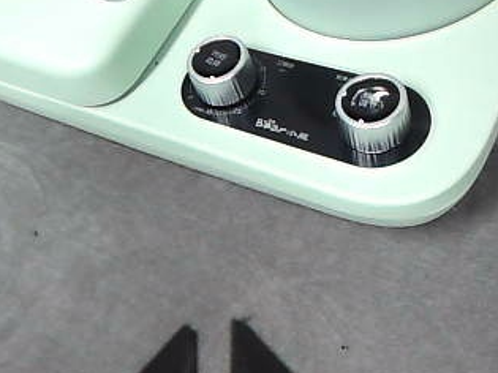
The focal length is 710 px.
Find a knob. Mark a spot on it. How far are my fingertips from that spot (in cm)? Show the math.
Where the fingertips would meet: at (216, 348), depth ≈ 12.3 cm
Knob: at (220, 68), depth ≈ 36.5 cm
Ahead = object depth − fingertip depth = 36.5 − 12.3 = 24.2 cm
Right of the fingertips ≈ 0.4 cm
Down from the fingertips ≈ -8.6 cm
Total distance = √(ahead² + right² + down²) = √(24.2² + 0.4² + (-8.6)²) = 25.7 cm
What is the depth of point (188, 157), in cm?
38.0
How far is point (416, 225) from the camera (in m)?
0.338
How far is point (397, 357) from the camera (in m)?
0.336
